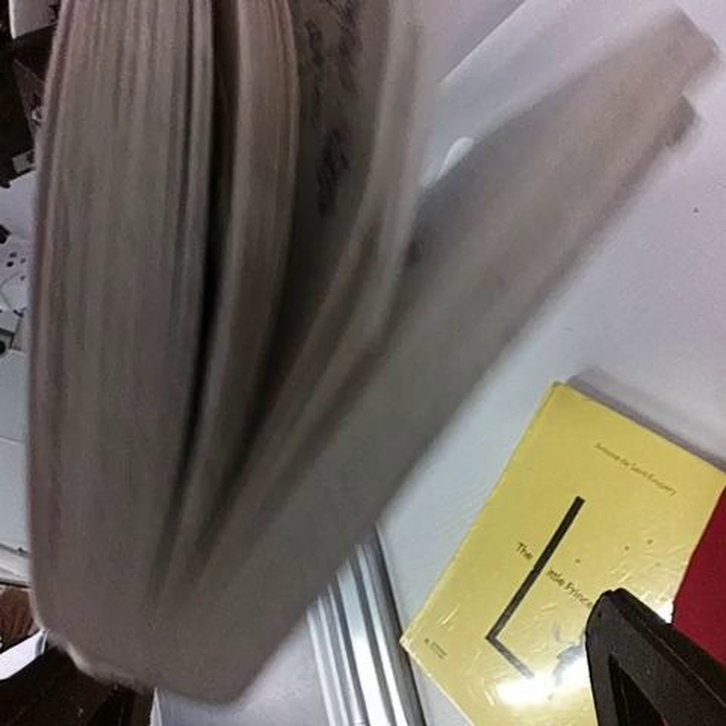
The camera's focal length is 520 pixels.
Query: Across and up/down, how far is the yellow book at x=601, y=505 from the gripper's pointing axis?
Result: 12.5 cm right, 10.4 cm down
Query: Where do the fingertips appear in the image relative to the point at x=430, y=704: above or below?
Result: above
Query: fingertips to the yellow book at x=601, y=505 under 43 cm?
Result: yes
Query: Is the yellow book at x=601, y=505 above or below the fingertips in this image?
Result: above
